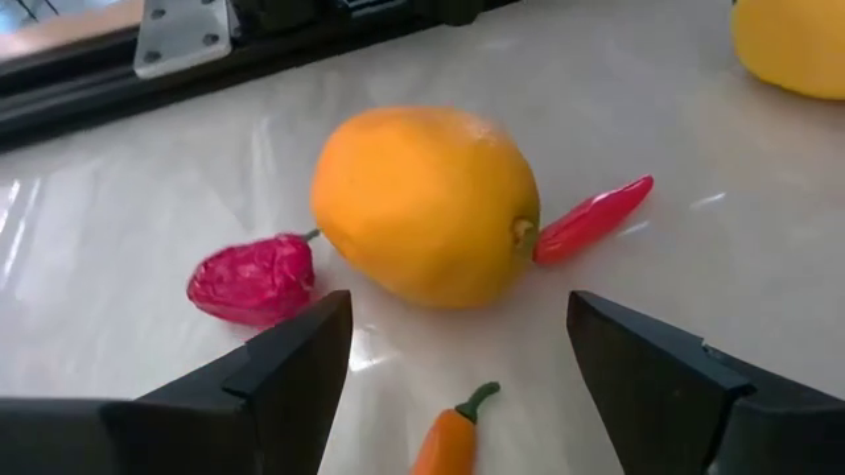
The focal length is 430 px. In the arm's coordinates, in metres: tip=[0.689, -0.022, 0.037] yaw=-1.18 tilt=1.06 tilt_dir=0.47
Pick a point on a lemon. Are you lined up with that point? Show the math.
Lemon: at (425, 203)
Where the gripper would land if lowered vertically: (472, 361)
Offset right in the image ≈ -0.007 m
Offset up in the image ≈ 0.019 m
Image right, in the arm's axes = (cos(yaw), sin(yaw)) = (cos(-1.18), sin(-1.18)) = (0.381, -0.925)
Image up, in the arm's axes = (-sin(yaw), cos(yaw)) = (0.925, 0.381)
Move = offset right * image right + offset up * image up = -0.007 * (0.381, -0.925) + 0.019 * (0.925, 0.381) = (0.015, 0.014) m
Goal = tip + move = (0.689, -0.022) + (0.015, 0.014) = (0.704, -0.008) m
Length of the move = sqrt(0.015^2 + 0.014^2) = 0.021 m
Lined up (within 0.02 m)? 0.021 >= 0.02, so no
